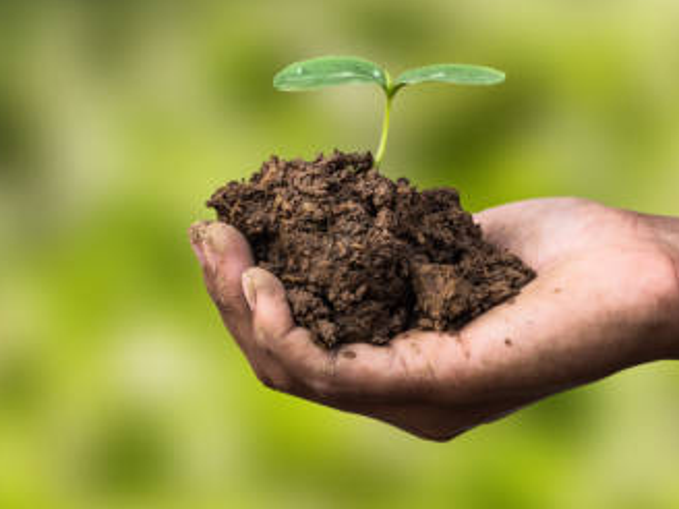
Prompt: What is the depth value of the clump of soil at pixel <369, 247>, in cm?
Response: 67.4 cm from the camera.

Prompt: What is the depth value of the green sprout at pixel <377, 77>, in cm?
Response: 71.3 cm from the camera.

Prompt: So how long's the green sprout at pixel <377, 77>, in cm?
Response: About 8.5 cm.

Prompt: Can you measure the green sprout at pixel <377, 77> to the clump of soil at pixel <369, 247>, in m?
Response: It comes to 0.074 m.

